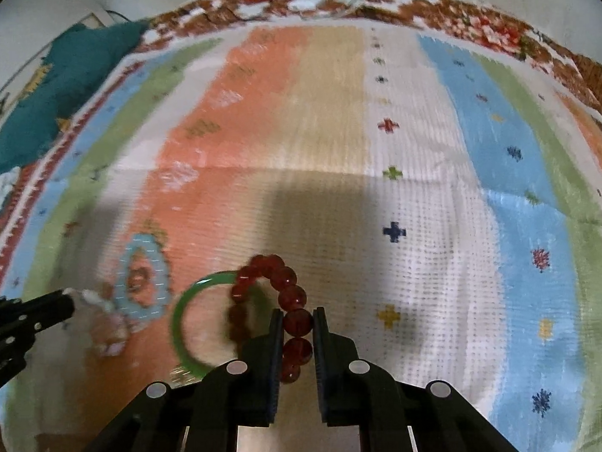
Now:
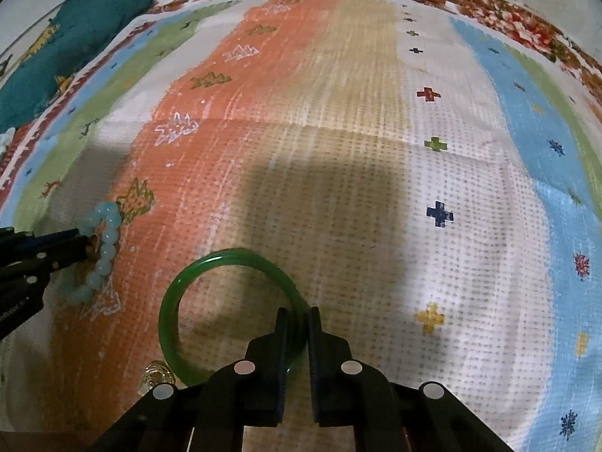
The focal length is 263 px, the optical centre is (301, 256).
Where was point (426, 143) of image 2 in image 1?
[383, 173]
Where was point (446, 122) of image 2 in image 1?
[402, 151]
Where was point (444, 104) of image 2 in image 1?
[401, 133]
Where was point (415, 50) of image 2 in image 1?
[380, 79]
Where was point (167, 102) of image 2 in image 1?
[167, 151]
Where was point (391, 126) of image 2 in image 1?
[354, 162]
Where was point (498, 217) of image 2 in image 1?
[447, 228]
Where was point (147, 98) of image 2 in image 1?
[149, 147]
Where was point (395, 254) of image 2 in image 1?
[356, 268]
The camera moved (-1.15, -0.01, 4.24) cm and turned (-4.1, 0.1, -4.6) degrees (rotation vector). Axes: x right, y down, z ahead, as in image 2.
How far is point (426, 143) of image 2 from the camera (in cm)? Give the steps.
Match in image 1: (383, 173)
Lens distortion: too large to triangulate
Estimated depth: about 14.8 cm
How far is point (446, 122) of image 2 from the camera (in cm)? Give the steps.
Match in image 1: (402, 151)
Lens distortion: too large to triangulate
Estimated depth: about 15.4 cm
